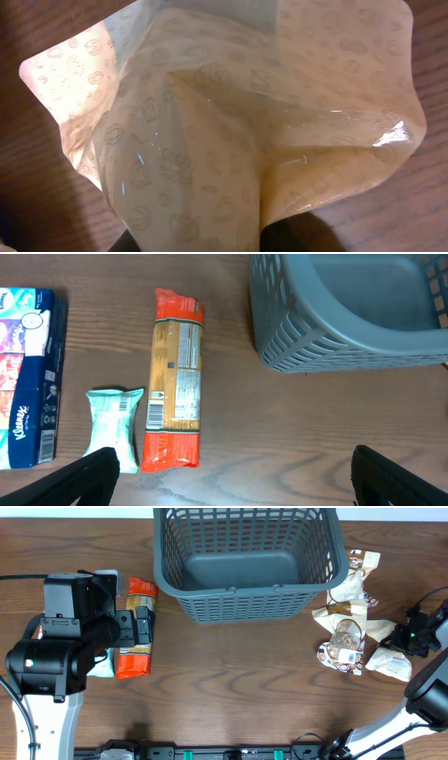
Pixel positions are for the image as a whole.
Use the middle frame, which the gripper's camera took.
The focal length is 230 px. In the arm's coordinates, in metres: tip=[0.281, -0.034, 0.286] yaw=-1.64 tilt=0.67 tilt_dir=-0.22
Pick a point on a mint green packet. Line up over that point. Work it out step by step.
Mint green packet: pixel (113, 425)
Where the gripper would land: (203, 436)
Error right in the picture: about -0.135 m
Error up in the picture: about 0.014 m
Picture right, in the arm's axes = (cos(yaw), sin(yaw)) = (cos(-1.64), sin(-1.64)) = (-0.069, -0.998)
Picture up, in the arm's axes = (-sin(yaw), cos(yaw)) = (0.998, -0.069)
Move = error right * picture right + error up * picture up = -0.135 * (-0.069, -0.998) + 0.014 * (0.998, -0.069) = (0.023, 0.134) m
Target = tip + move = (0.281, -0.034) + (0.023, 0.134) = (0.304, 0.100) m
Distance to move = sqrt(0.023^2 + 0.134^2) = 0.136 m
Already lined up (within 0.02 m)? 0.136 >= 0.02, so no
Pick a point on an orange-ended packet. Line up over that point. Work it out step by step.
Orange-ended packet: pixel (176, 380)
Where the gripper would land: (203, 436)
Error right in the picture: about -0.046 m
Error up in the picture: about 0.086 m
Picture right, in the arm's axes = (cos(yaw), sin(yaw)) = (cos(-1.64), sin(-1.64)) = (-0.069, -0.998)
Picture up, in the arm's axes = (-sin(yaw), cos(yaw)) = (0.998, -0.069)
Move = error right * picture right + error up * picture up = -0.046 * (-0.069, -0.998) + 0.086 * (0.998, -0.069) = (0.089, 0.040) m
Target = tip + move = (0.281, -0.034) + (0.089, 0.040) = (0.370, 0.006) m
Distance to move = sqrt(0.089^2 + 0.040^2) = 0.098 m
Already lined up (within 0.02 m)? 0.098 >= 0.02, so no
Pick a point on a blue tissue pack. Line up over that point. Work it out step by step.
Blue tissue pack: pixel (28, 415)
Where the gripper would land: (203, 436)
Error right in the picture: about -0.242 m
Error up in the picture: about 0.026 m
Picture right, in the arm's axes = (cos(yaw), sin(yaw)) = (cos(-1.64), sin(-1.64)) = (-0.069, -0.998)
Picture up, in the arm's axes = (-sin(yaw), cos(yaw)) = (0.998, -0.069)
Move = error right * picture right + error up * picture up = -0.242 * (-0.069, -0.998) + 0.026 * (0.998, -0.069) = (0.043, 0.240) m
Target = tip + move = (0.281, -0.034) + (0.043, 0.240) = (0.324, 0.206) m
Distance to move = sqrt(0.043^2 + 0.240^2) = 0.244 m
Already lined up (within 0.02 m)? 0.244 >= 0.02, so no
